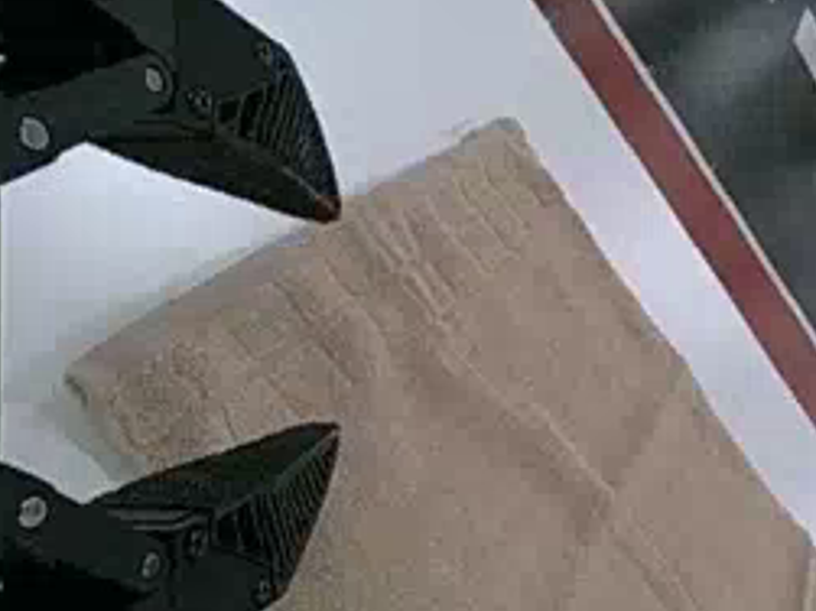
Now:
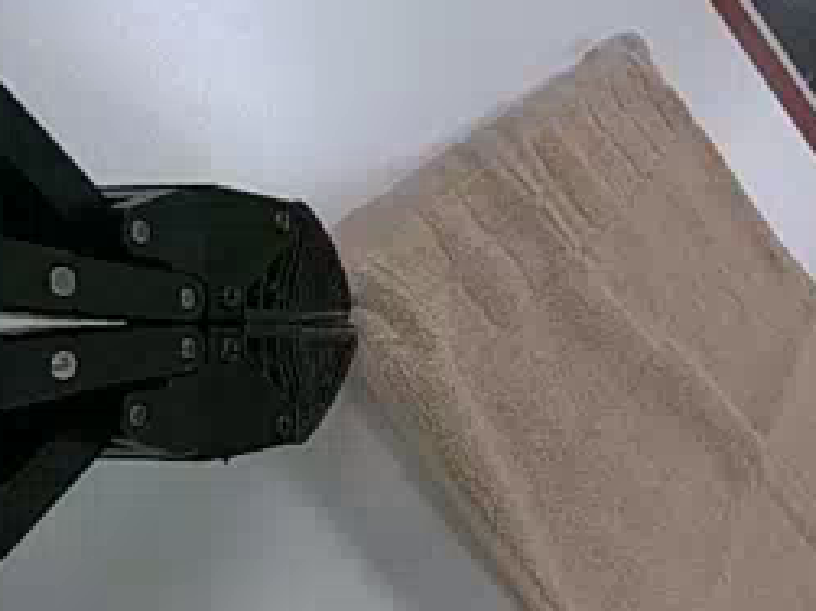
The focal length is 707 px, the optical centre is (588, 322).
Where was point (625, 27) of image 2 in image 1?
[504, 114]
